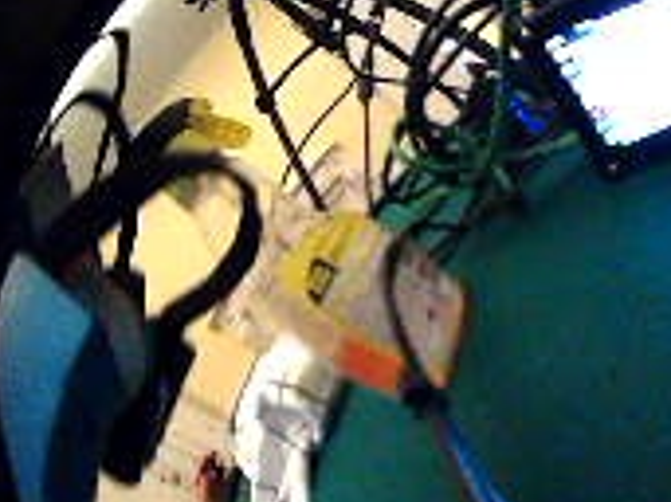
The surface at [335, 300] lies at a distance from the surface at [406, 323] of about 4.1 cm.
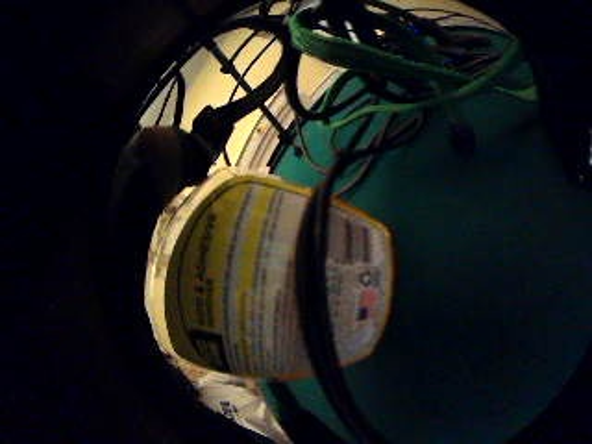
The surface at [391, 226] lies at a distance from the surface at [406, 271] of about 3.7 cm.
